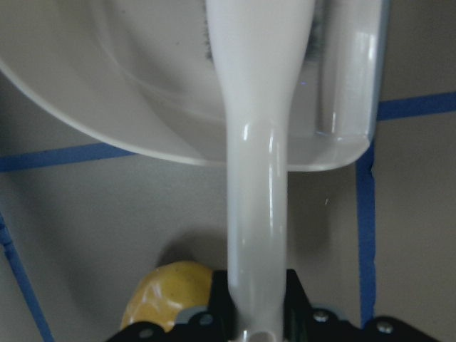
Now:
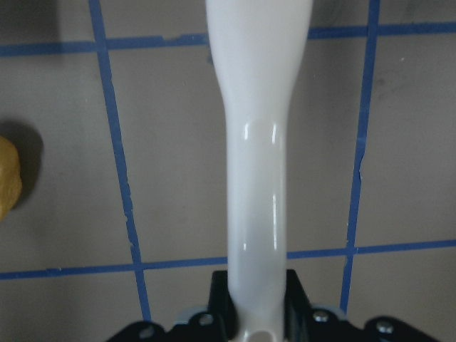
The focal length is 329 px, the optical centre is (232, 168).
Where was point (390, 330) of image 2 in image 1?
on the gripper
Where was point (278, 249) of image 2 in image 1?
moved
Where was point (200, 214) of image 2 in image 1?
out of view
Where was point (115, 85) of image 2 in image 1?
[377, 177]
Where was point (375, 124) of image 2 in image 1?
out of view
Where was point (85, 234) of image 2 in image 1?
out of view
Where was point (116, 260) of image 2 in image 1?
out of view
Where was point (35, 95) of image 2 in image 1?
hidden
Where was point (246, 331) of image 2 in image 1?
moved
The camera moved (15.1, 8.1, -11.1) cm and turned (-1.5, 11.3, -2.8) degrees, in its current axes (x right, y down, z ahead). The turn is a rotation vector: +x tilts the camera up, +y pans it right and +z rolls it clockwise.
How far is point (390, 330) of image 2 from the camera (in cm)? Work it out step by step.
Match in image 1: it moves with the camera, so can't triangulate
Depth by eye ≈ 10.2 cm
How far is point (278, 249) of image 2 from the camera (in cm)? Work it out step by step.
Match in image 1: it moved, so can't triangulate
Depth by eye ≈ 12.9 cm
